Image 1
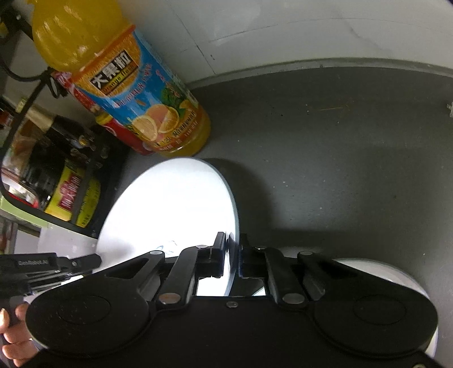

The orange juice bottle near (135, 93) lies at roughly 6.4 in from the camera.
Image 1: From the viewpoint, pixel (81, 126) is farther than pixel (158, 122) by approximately 2.4 in.
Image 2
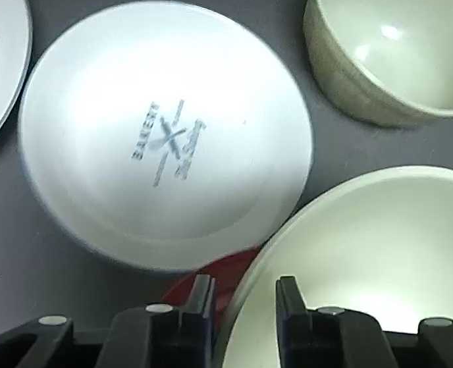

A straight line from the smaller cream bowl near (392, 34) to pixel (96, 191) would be 10.3 in long.
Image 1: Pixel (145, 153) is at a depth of 11.6 in.
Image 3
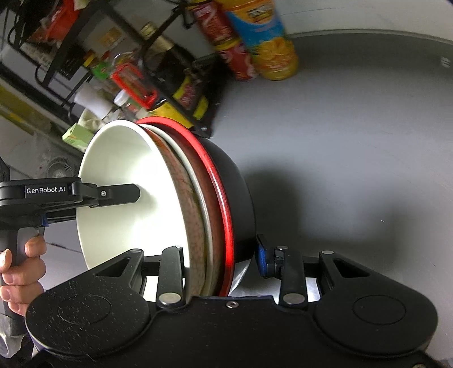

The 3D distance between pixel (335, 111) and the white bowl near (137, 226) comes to 12.0 in.
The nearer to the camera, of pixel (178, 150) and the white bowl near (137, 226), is pixel (178, 150).
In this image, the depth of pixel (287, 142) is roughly 11.6 in.
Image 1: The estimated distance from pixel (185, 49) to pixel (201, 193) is 6.6 in.
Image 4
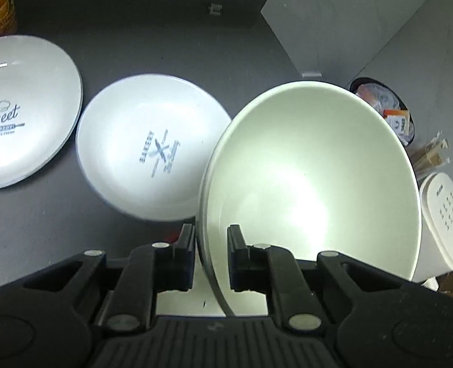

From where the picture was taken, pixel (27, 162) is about 10.4 in away.
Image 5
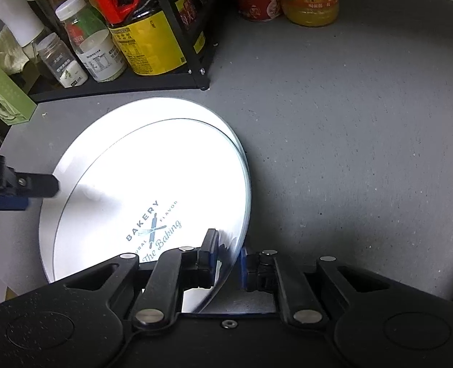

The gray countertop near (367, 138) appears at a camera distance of 8.7 in.
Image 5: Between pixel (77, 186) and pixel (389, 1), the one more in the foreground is pixel (77, 186).
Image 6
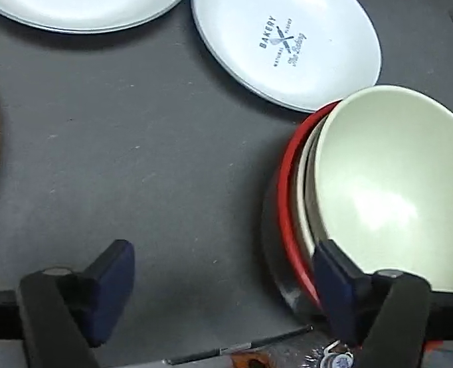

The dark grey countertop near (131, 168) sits 12.9 in from the camera.
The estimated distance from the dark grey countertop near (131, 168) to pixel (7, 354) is 5.8 in.
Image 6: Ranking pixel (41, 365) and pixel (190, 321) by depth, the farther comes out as pixel (190, 321).
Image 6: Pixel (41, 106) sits 12.5 in from the camera.
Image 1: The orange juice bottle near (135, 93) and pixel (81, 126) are 7.1 in apart.
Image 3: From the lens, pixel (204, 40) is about 14.8 in away.
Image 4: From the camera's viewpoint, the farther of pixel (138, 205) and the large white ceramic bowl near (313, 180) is pixel (138, 205).
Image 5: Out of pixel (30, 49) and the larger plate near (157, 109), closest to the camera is the larger plate near (157, 109).
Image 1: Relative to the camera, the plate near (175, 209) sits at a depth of 7.6 in.
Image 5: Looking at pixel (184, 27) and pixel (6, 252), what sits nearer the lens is pixel (184, 27).
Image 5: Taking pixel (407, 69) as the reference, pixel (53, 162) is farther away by 2.6 in.
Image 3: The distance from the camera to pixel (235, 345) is 1.5 in.
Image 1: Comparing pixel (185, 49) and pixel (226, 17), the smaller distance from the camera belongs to pixel (226, 17).
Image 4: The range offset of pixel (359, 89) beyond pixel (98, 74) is 16.1 in.
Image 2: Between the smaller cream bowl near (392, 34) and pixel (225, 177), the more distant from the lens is the smaller cream bowl near (392, 34).
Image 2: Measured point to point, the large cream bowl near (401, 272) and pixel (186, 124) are 6.5 in apart.
